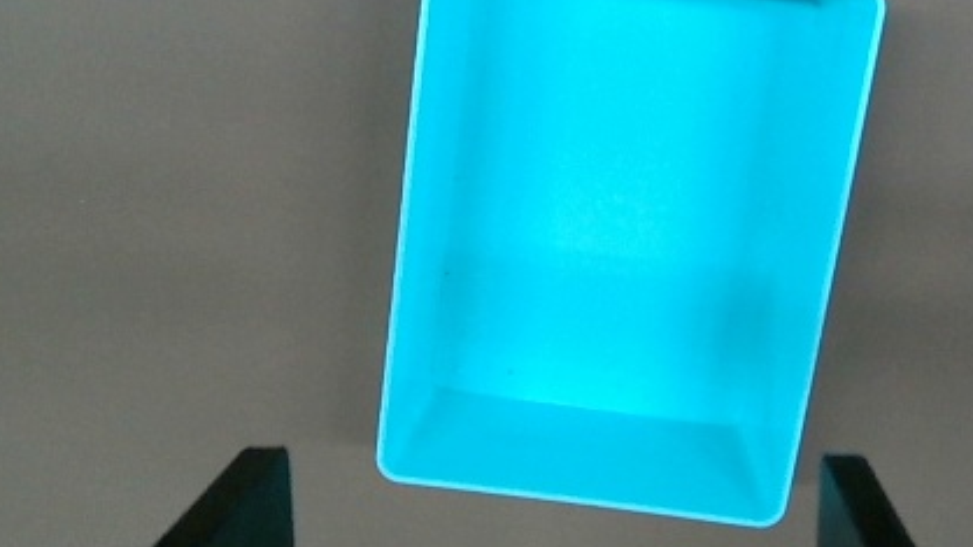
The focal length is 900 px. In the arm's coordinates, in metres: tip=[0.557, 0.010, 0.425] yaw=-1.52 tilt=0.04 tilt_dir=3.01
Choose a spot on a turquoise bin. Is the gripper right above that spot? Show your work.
Turquoise bin: at (641, 117)
Going straight down, the gripper lands at: (604, 135)
Gap right in the image ≈ 0.024 m
Gap up in the image ≈ 0.011 m
Image right, in the arm's axes = (cos(yaw), sin(yaw)) = (cos(-1.52), sin(-1.52)) = (0.051, -0.999)
Image up, in the arm's axes = (-sin(yaw), cos(yaw)) = (0.999, 0.051)
Move = gap right · image right + gap up · image up = 0.024 · (0.051, -0.999) + 0.011 · (0.999, 0.051) = (0.012, -0.023) m
Target = tip + move = (0.557, 0.010) + (0.012, -0.023) = (0.569, -0.013) m
Distance to move = √(0.012² + (-0.023)²) = 0.026 m
Lined up (within 0.02 m)? 0.026 ≥ 0.02, so no
